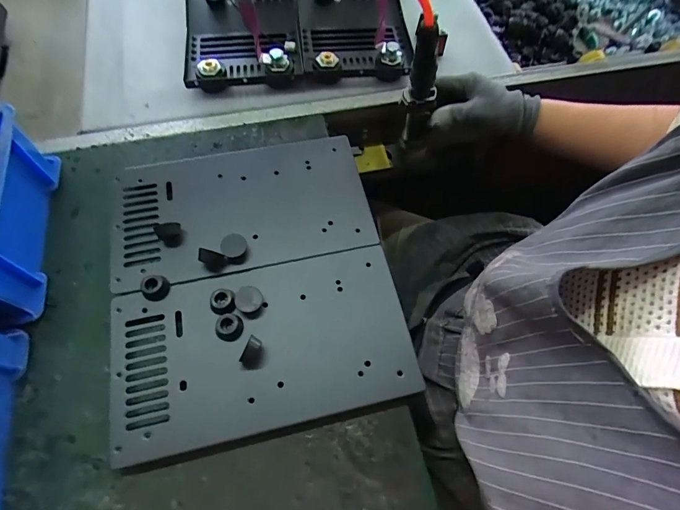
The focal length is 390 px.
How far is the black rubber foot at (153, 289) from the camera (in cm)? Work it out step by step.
Edges: (140, 287), (170, 287)
Real size ≈ 2.9 cm
Apparent size = 170 − 140 = 30 px
Distance = focal length × real size ÷ apparent size = 390 × 2.9 ÷ 30 = 37.7 cm
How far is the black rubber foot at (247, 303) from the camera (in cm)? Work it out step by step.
Edges: (248, 285), (248, 318)
Real size ≈ 3.1 cm
Apparent size = 318 − 285 = 33 px
Distance = focal length × real size ÷ apparent size = 390 × 3.1 ÷ 33 = 36.6 cm
